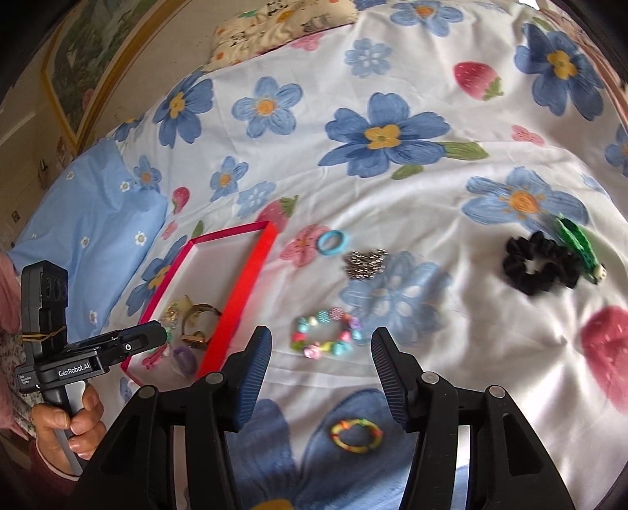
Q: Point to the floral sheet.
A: (393,196)
